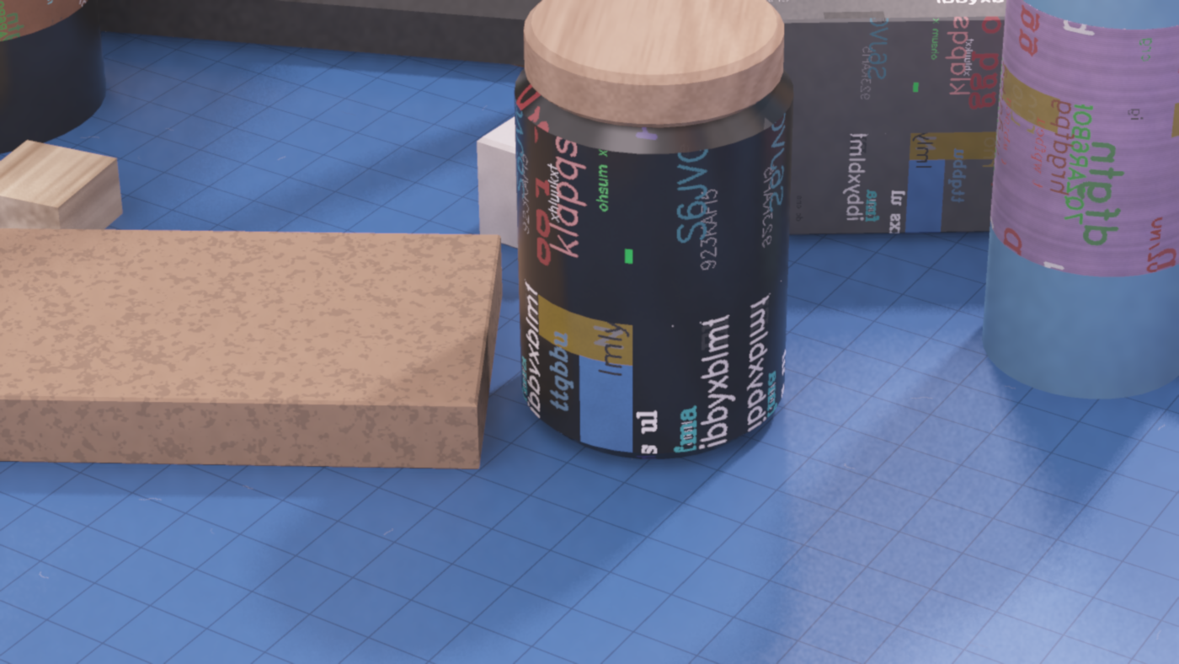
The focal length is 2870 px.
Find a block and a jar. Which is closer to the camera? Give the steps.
Block: at (58, 189), depth ≈ 88.4 cm
Jar: at (653, 221), depth ≈ 74.3 cm
Compare the depths: 74.3 < 88.4
Answer: jar
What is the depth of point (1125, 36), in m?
0.75
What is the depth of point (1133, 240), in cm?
78.7
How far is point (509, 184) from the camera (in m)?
0.88
